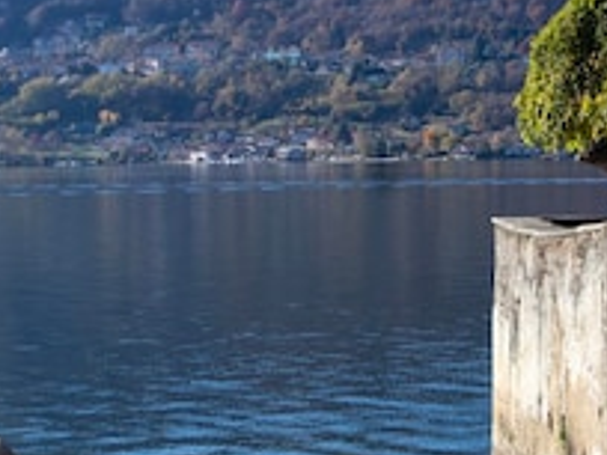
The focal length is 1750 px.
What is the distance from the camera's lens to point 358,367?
127 ft

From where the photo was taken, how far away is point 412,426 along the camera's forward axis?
30997 mm

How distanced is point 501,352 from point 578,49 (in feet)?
14.9

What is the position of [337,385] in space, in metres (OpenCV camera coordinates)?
(0.71, 3.28, 36.25)

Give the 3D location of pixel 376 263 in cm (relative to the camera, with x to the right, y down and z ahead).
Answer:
(259, 128, 6254)

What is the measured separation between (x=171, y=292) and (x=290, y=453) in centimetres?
2573

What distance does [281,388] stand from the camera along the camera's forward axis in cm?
3593

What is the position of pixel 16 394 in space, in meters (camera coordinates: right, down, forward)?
(-5.89, 3.42, 35.64)

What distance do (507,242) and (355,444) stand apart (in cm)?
1020

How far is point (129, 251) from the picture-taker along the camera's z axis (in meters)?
70.5

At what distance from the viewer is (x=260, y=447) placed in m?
29.6

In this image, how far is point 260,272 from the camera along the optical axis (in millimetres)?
60287

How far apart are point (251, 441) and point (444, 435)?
3.33 m

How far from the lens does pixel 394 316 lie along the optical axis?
4725 centimetres

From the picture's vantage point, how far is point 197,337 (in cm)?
4398

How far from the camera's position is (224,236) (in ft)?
251
